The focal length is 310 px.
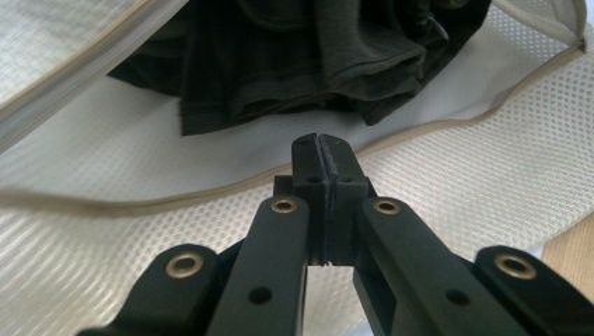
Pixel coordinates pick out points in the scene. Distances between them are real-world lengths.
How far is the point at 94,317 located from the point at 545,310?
0.142m

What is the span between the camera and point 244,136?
174mm

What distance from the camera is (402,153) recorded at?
0.175 m

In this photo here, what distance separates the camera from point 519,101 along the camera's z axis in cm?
20.0

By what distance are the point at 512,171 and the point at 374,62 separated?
10.6cm

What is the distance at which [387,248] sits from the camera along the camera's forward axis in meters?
0.061

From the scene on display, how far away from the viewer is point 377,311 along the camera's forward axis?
0.219 ft

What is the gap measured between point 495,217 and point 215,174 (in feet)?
0.481

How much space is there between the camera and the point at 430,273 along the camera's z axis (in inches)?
2.12

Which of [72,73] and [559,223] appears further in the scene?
[559,223]

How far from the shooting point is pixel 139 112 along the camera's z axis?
0.177 metres

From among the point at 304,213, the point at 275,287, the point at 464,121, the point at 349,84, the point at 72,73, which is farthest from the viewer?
the point at 464,121

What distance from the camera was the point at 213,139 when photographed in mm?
172

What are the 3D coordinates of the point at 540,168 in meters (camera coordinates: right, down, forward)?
(0.141, 0.000, 0.176)

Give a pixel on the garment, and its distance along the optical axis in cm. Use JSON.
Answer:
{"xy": [294, 63], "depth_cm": 15.7}

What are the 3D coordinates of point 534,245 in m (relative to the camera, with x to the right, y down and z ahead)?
(0.118, 0.039, 0.150)

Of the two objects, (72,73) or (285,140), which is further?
(285,140)
